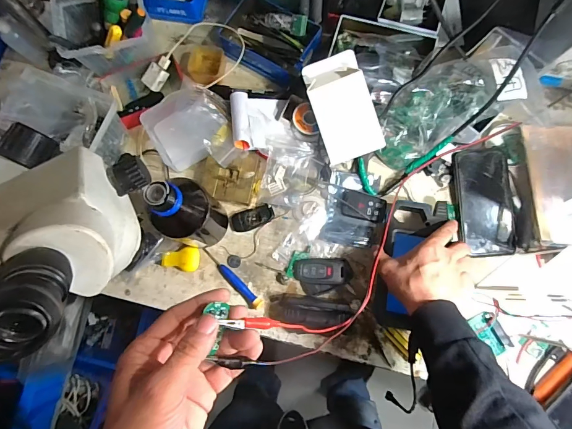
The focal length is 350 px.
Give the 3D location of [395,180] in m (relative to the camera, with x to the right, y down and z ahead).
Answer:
(0.170, -0.052, 0.545)

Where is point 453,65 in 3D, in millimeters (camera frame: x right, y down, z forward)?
(234, -208, 492)

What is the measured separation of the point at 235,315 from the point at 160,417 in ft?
0.279

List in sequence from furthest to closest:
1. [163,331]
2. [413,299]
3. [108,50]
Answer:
[108,50], [413,299], [163,331]

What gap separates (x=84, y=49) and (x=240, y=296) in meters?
0.431

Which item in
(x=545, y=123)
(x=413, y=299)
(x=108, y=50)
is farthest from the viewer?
(x=108, y=50)

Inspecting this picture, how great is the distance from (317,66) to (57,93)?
0.383 m

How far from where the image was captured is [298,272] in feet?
1.720

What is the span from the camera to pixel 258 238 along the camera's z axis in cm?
54.5

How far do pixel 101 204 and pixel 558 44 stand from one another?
60.1cm

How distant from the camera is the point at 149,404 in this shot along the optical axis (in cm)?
21.6

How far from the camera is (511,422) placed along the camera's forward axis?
0.294 m

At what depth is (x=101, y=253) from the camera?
0.261 metres

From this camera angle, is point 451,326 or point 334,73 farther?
point 334,73

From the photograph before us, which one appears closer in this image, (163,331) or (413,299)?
(163,331)

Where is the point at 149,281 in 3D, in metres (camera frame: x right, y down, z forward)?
(-0.212, 0.105, 0.544)

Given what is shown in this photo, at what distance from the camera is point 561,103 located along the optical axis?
56.2 centimetres

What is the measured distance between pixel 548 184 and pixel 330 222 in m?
0.299

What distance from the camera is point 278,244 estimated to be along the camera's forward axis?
0.541m

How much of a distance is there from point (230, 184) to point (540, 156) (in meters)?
0.444

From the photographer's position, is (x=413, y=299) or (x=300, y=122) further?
(x=300, y=122)

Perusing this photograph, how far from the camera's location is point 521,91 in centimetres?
44.7

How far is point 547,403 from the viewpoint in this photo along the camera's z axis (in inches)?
17.12
